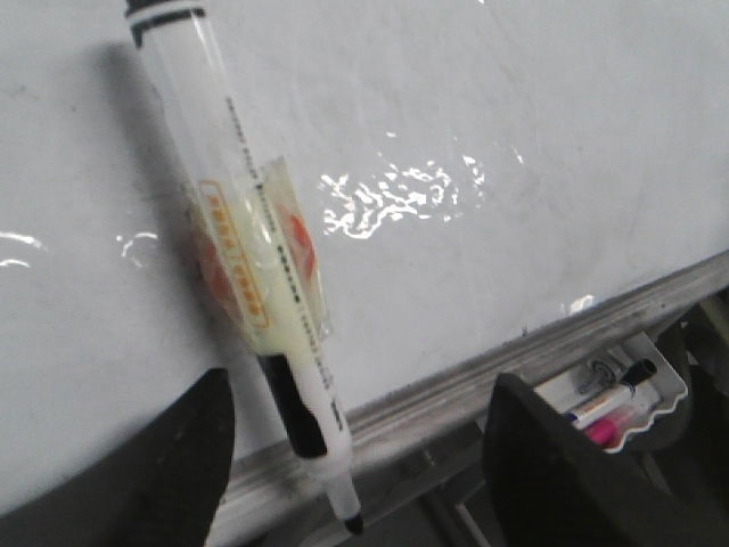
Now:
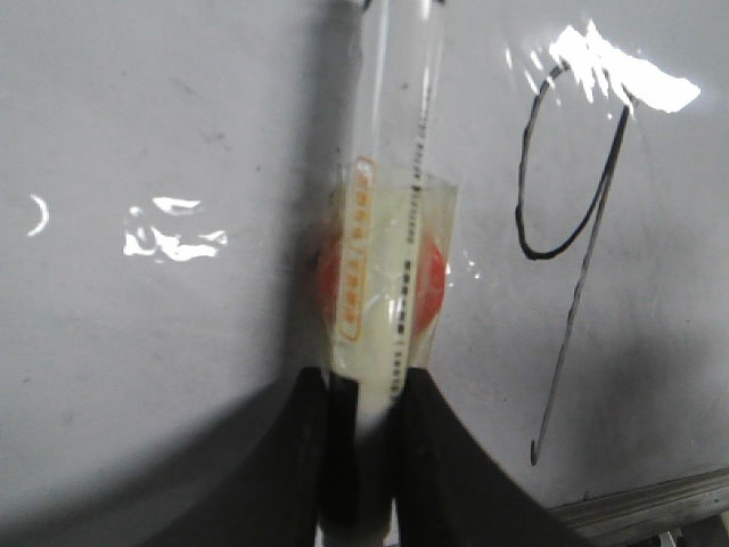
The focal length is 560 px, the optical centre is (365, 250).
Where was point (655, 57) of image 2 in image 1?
out of view
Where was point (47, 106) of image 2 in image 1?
out of view
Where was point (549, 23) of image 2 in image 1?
out of view
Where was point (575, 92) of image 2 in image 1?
out of view
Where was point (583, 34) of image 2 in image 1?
out of view
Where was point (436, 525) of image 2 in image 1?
on the gripper
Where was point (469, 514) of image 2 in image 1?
on the gripper
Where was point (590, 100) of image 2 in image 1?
out of view
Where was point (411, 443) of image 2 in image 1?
on the gripper
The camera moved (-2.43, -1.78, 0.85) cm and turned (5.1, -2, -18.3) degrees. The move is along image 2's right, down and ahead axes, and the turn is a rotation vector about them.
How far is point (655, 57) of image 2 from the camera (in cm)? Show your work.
In image 1: out of view, so can't triangulate
Depth by eye ≈ 17.6 cm
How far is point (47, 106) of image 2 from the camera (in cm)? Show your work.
In image 1: out of view, so can't triangulate
Depth by eye ≈ 8.6 cm
